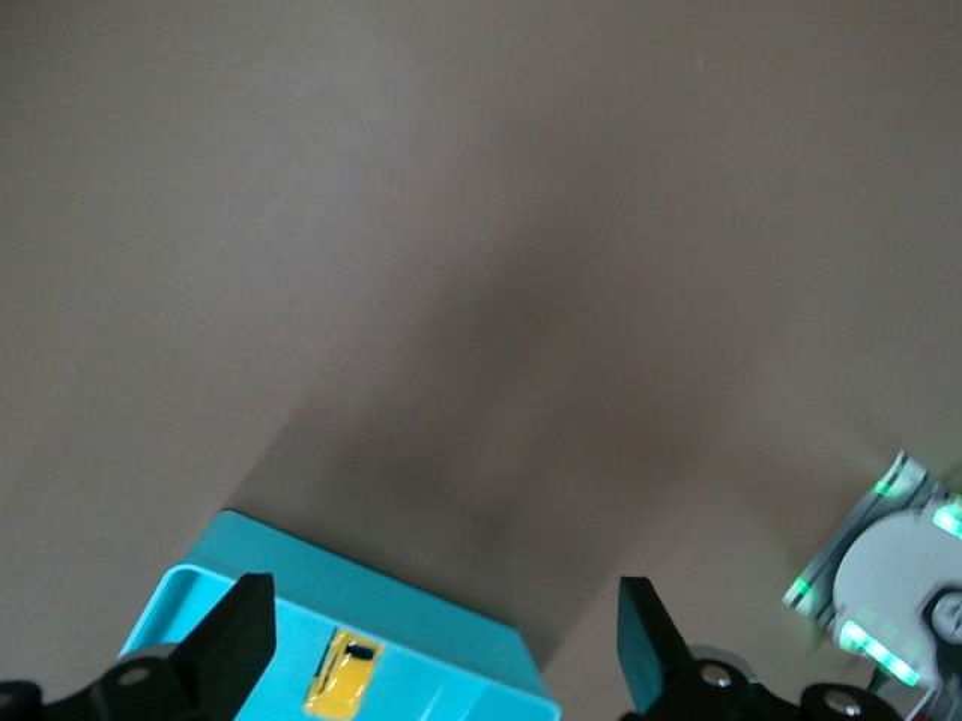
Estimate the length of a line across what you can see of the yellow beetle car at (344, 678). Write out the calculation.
True size ≈ 4.5 cm
Edges: (321, 668), (368, 689)
Size in the image = √((368 - 321)² + (689 - 668)²) = 51 px
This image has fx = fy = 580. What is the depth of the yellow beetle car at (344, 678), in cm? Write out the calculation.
Depth = focal length × true size / size in the image = 580 × 4.5 / 51 = 51.2 cm
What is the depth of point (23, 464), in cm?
44.1
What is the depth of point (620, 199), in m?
0.478
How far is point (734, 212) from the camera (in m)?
0.499
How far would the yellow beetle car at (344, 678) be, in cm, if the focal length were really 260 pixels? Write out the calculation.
Depth = focal length × true size / size in the image = 260 × 4.5 / 51 = 22.9 cm
